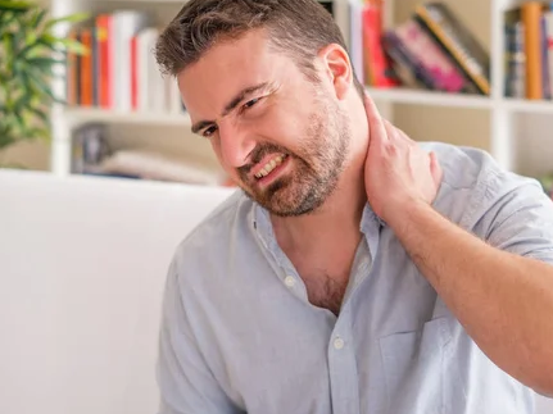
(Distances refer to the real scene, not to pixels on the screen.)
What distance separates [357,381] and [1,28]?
1.95m

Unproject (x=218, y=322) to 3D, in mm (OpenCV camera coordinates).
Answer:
(-85, 170, 1590)

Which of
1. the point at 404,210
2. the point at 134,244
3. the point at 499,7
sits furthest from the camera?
the point at 499,7

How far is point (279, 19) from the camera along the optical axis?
1.45m

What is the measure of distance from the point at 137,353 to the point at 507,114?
1737 mm

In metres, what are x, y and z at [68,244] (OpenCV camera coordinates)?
(-0.38, 0.07, 1.96)

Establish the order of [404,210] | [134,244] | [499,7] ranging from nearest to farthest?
[404,210], [134,244], [499,7]

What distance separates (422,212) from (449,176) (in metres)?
0.13

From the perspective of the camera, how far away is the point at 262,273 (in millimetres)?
1571

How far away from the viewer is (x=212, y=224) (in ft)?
5.39

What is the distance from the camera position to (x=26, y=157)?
4.08 m

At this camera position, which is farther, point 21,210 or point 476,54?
point 476,54

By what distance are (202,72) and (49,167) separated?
8.44 feet

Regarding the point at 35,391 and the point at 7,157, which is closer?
the point at 35,391

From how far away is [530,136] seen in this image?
3.43 metres

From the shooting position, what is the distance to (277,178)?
146 cm

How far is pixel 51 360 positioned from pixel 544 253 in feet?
3.29

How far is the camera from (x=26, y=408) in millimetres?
1976

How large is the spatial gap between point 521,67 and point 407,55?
381mm

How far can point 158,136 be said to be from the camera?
158 inches

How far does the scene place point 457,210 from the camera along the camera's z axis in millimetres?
1489

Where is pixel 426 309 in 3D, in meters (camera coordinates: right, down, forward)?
(0.21, 0.14, 1.49)

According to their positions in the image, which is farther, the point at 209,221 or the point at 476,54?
the point at 476,54
